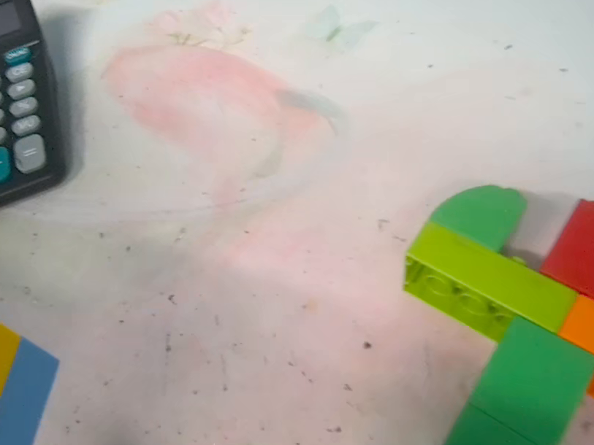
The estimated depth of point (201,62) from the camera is 36 cm.
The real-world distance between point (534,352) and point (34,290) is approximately 25 cm.
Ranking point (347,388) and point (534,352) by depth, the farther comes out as point (347,388).
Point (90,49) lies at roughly 39 cm from the camera.
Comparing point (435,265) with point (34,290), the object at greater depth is point (34,290).
